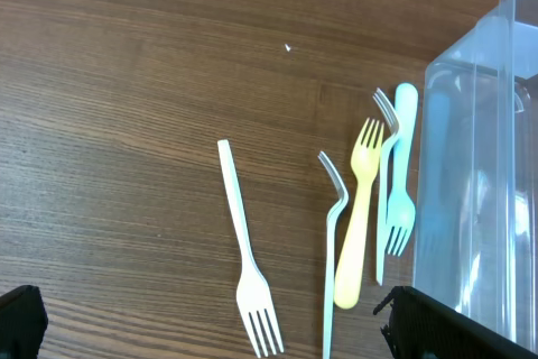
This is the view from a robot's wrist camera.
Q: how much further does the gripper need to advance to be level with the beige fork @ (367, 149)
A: Roughly 224 millimetres.
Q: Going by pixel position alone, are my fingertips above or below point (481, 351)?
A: Above.
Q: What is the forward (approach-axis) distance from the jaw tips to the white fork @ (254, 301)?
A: Roughly 137 millimetres.
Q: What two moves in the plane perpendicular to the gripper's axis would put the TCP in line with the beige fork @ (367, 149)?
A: Right: 129 millimetres, then down: 47 millimetres.
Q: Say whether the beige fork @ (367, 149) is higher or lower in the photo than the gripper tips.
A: Higher.
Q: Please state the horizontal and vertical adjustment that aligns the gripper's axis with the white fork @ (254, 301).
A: Right: 28 millimetres, then down: 137 millimetres.
